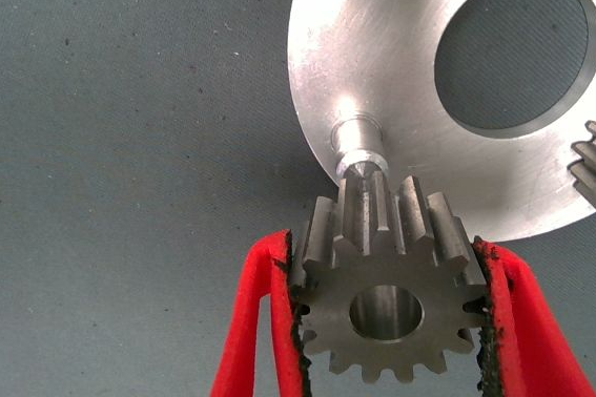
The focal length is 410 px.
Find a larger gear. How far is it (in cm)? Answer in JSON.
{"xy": [387, 275], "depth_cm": 7.9}
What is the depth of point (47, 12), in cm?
12.0
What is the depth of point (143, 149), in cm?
14.2
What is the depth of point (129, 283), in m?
0.170
